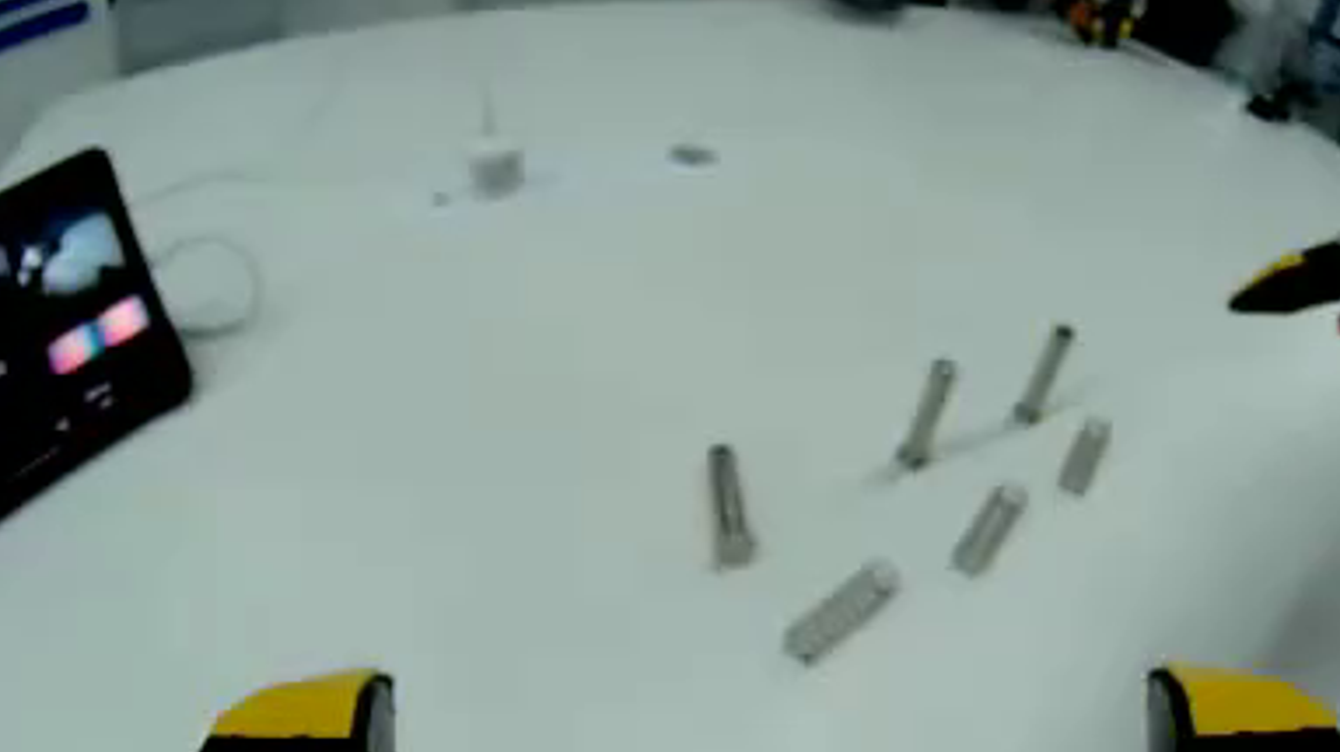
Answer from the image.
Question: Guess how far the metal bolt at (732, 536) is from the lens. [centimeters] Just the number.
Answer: 29.3

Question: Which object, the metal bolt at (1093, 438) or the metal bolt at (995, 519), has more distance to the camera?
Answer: metal bolt at (1093, 438)

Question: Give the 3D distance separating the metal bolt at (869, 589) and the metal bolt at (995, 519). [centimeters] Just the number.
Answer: 7.3

